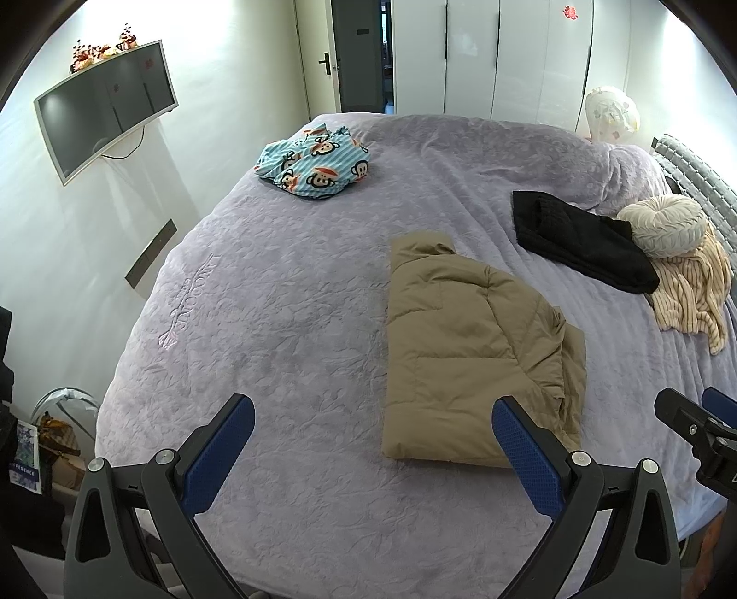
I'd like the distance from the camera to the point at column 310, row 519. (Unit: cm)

Around 31.0 centimeters

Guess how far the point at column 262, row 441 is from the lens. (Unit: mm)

Around 379 millimeters

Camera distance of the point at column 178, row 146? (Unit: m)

Around 1.089 meters

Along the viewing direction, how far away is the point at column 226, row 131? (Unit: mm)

Around 1427 millimeters

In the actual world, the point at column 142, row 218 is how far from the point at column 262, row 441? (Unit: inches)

Around 52.3 inches

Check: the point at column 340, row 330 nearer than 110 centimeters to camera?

Yes

